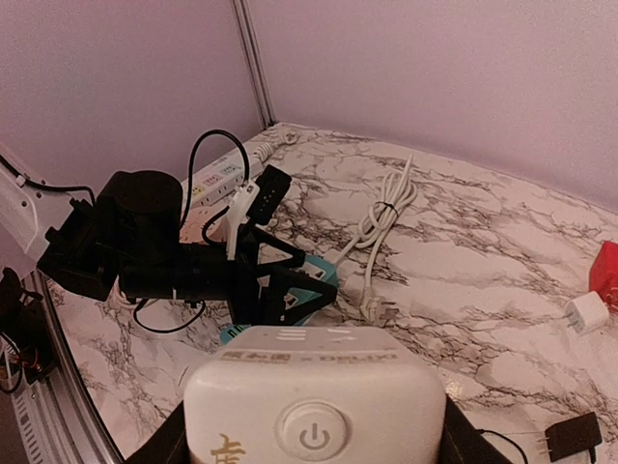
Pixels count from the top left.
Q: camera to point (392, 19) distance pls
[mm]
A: 526mm.
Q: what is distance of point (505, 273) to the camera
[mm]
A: 373mm.
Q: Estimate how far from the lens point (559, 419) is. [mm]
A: 222mm.
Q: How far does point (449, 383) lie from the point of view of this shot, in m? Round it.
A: 0.29m.
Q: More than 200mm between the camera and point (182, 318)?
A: Yes.
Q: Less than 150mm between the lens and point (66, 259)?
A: No.
